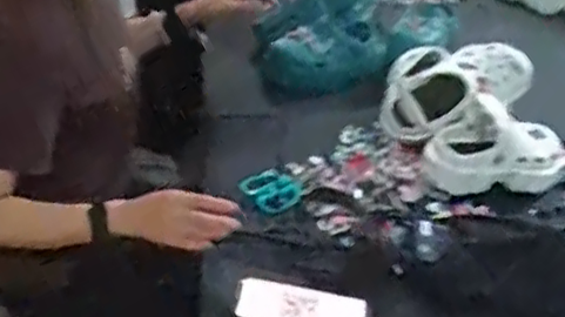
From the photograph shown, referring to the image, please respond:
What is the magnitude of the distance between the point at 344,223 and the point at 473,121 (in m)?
0.28

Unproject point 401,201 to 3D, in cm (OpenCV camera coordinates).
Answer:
(17.2, 6.2, 109.6)

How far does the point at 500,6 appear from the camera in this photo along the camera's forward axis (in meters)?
1.98

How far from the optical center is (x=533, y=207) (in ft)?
3.85

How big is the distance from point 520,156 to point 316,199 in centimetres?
32.4

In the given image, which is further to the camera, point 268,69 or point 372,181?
point 268,69

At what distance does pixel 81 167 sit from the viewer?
1.38 metres

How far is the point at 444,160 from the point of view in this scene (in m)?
1.17

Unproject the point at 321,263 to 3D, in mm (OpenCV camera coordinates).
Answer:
(52, 143, 1024)

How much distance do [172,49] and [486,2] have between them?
0.94 metres

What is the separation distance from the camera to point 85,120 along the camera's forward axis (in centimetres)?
124.4

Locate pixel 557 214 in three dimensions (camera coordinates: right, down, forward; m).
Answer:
(0.421, 0.085, 1.170)

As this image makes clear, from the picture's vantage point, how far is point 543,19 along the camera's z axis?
2016 millimetres

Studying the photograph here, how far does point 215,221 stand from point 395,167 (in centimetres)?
33.6

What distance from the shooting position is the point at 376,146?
123.2 centimetres

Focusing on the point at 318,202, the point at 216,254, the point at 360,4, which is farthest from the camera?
the point at 360,4

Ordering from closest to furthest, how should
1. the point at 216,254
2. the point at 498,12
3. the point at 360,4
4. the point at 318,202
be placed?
the point at 216,254, the point at 318,202, the point at 360,4, the point at 498,12

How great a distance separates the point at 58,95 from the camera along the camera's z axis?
1157 mm

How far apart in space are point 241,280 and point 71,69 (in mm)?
425

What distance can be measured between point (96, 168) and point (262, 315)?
601 mm

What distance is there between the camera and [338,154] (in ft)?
3.99

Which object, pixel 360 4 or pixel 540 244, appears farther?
pixel 360 4
